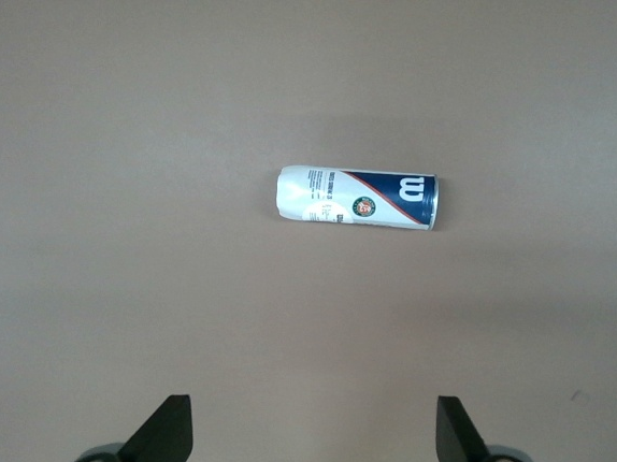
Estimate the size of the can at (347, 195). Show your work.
Actual size ≈ 20.6 cm
Edges: (278, 191), (436, 202)
Size in the image = √((436 - 278)² + (202 - 191)²) = 158 px
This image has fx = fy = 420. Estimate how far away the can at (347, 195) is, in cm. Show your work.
Distance = focal length · actual size / size in the image = 420 · 20.6 / 158 = 54.8 cm
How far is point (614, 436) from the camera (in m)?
0.640
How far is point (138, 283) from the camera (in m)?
0.655
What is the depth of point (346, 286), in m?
0.632
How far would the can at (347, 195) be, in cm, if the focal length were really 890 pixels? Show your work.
Distance = focal length · actual size / size in the image = 890 · 20.6 / 158 = 116.0 cm
